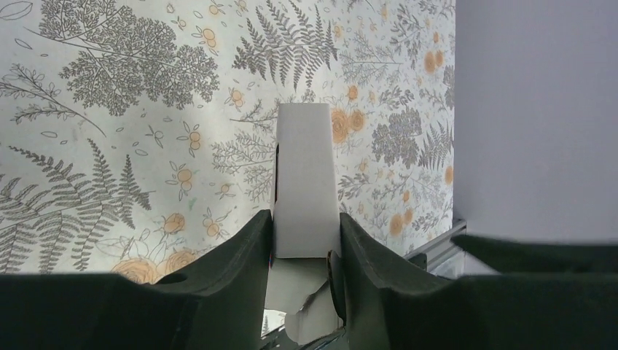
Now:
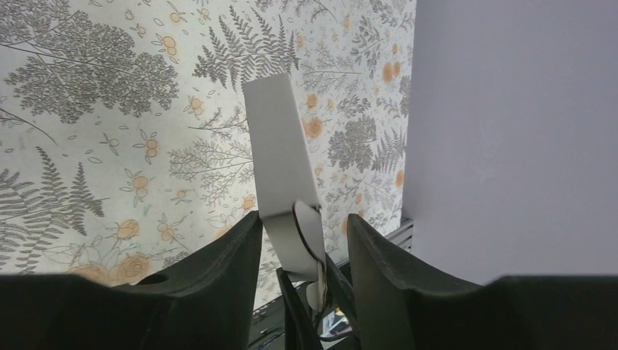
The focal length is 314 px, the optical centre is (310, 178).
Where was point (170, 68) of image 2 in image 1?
[210, 60]
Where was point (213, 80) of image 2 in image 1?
[253, 72]
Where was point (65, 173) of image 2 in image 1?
[114, 165]
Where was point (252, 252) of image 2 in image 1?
on the gripper
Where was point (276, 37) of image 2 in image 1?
[313, 27]
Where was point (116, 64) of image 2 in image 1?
[159, 57]
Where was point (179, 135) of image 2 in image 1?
[221, 127]
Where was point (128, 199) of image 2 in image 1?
[174, 192]
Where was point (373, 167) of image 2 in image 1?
[420, 162]
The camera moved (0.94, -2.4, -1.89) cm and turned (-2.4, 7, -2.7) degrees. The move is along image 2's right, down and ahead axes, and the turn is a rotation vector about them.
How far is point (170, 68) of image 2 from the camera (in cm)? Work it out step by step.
In image 1: (210, 60)
Lens distortion: small
Corrected for the turn = (210, 60) rotated by (2.4, -7, 2.7) degrees = (170, 33)
Disparity in y = 33 - 68 = -35 px
Pixels from centre = 33 - 178 = -145 px
Depth = (focal length × move down - pixels from centre × move ahead) / disparity = (314 × (-2.4) - (-145) × (-1.89)) / (-35) = (-753.6 - 274.05) / (-35) = -1027.65 / (-35) = 29.4 cm
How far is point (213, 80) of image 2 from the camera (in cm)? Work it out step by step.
In image 1: (253, 72)
Lens distortion: small
Corrected for the turn = (253, 72) rotated by (2.4, -7, 2.7) degrees = (217, 50)
Disparity in y = 50 - 80 = -30 px
Pixels from centre = 50 - 178 = -128 px
Depth = (focal length × move down - pixels from centre × move ahead) / disparity = (314 × (-2.4) - (-128) × (-1.89)) / (-30) = (-753.6 - 241.92) / (-30) = -995.52 / (-30) = 33.2 cm
